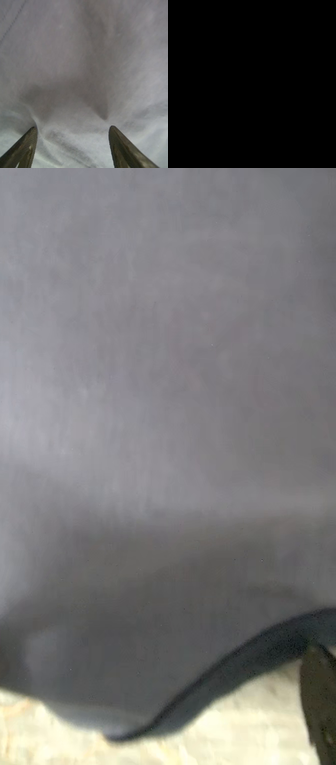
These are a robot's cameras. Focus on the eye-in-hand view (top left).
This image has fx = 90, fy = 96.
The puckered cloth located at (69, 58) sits 2.8 inches from the gripper's fingertips.
